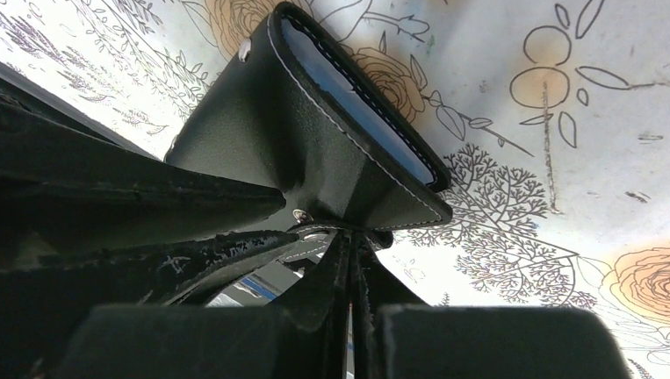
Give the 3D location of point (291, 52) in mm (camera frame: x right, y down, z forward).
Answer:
(-11, -35, 99)

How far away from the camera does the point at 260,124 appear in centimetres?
12.1

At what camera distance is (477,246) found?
135 mm

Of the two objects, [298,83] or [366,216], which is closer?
[298,83]

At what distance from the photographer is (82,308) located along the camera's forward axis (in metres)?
0.06

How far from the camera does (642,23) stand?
6.8 centimetres

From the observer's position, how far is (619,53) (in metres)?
0.07

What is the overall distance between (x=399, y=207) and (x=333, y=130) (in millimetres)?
33

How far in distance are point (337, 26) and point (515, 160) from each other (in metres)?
0.06

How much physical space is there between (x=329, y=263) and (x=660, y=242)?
9.0 centimetres

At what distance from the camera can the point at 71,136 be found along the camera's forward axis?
8.0cm

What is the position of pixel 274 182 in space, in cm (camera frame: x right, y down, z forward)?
(-2.2, -0.3, 14.0)

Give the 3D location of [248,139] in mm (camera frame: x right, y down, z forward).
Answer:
(-29, -17, 129)

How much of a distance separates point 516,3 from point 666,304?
0.342 feet

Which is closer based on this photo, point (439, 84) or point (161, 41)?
point (439, 84)

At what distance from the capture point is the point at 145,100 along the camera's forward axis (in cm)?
17.7

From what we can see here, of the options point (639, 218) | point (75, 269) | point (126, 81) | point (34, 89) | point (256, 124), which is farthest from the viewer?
point (34, 89)

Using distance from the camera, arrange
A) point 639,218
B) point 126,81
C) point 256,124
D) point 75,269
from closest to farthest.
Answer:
point 75,269, point 639,218, point 256,124, point 126,81

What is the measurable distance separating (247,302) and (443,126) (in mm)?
253

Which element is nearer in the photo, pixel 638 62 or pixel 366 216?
pixel 638 62

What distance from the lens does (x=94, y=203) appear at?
0.262 feet

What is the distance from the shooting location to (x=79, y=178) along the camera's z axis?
0.08m

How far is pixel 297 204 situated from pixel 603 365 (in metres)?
0.12
